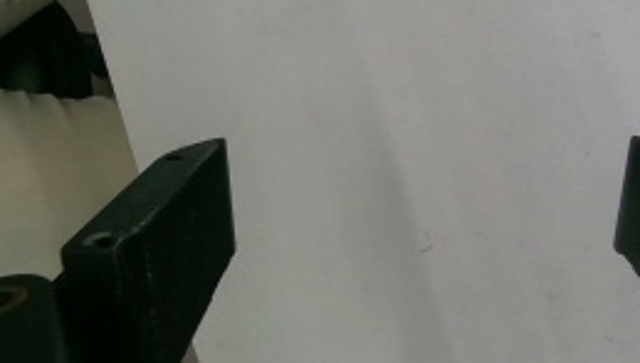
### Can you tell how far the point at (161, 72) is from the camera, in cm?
23.0

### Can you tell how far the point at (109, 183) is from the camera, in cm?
36.7

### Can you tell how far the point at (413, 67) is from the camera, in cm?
22.0

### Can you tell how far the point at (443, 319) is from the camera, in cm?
21.1

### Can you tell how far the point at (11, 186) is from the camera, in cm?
36.4

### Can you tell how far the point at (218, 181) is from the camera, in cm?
10.0

